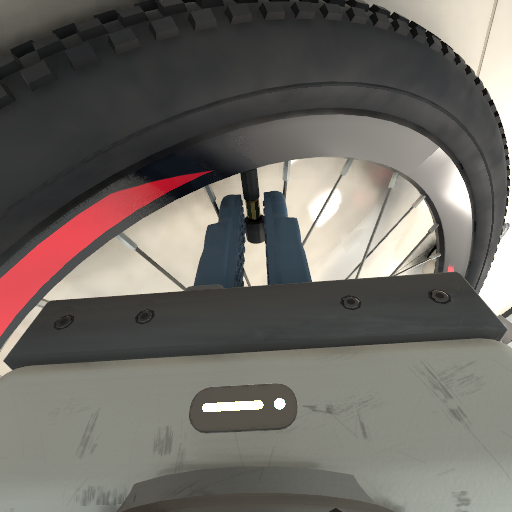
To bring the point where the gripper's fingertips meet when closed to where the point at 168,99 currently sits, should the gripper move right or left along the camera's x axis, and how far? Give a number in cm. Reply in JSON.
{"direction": "left", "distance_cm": 2.7}

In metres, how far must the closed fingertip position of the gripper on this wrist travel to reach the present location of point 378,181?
0.17

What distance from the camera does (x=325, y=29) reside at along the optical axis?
11.0 cm

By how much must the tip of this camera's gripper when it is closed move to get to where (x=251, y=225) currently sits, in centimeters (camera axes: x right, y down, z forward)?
(-0.1, 0.9, -0.2)

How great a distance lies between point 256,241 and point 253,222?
11 millimetres

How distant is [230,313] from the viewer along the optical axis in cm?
7.2

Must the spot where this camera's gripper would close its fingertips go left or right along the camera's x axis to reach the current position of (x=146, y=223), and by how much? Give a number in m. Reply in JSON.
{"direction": "left", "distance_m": 0.065}

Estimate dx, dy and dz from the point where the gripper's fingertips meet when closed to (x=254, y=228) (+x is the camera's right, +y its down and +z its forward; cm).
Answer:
(0.0, 1.1, -0.1)

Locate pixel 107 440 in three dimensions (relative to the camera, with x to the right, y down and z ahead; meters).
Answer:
(-0.025, 0.031, 0.051)

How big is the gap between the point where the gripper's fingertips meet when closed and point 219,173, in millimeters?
34

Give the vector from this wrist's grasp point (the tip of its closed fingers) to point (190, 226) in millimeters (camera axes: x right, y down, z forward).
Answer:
(-43, 6, 38)

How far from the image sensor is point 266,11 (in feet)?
0.33

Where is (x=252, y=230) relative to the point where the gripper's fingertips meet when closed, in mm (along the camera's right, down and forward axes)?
(-1, 11, 0)

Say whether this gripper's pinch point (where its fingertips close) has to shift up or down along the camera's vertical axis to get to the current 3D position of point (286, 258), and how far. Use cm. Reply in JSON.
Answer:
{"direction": "down", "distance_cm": 2.6}

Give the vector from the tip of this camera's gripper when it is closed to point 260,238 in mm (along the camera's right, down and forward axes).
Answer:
(4, 16, 3)

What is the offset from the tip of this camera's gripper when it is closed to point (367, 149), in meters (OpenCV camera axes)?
(0.064, -0.035, 0.006)

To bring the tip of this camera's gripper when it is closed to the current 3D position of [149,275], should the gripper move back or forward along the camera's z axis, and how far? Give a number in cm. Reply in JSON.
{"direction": "forward", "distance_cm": 5.1}

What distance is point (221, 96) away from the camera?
103 millimetres
